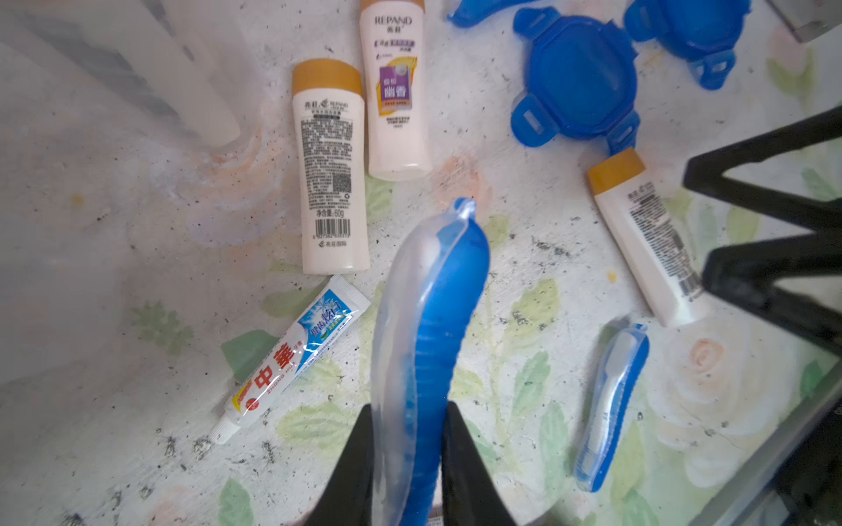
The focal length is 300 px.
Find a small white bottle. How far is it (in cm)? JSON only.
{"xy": [633, 209], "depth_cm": 19.9}
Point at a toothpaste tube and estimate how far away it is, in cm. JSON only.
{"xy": [340, 303], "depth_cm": 17.9}
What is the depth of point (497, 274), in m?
0.204
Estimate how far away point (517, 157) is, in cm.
21.4
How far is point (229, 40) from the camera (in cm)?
19.0
